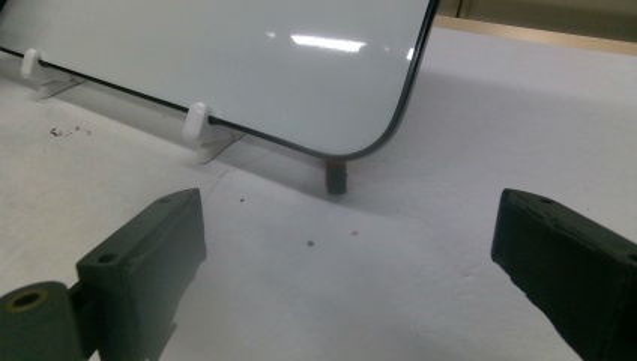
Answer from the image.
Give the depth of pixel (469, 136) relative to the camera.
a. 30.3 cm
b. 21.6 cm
b
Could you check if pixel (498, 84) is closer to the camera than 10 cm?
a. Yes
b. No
b
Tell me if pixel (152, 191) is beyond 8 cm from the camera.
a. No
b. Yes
b
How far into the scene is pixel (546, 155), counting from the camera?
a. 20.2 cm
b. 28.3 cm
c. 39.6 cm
a
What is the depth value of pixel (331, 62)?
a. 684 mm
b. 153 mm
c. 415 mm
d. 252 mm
b
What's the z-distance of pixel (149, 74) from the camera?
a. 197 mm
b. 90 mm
a
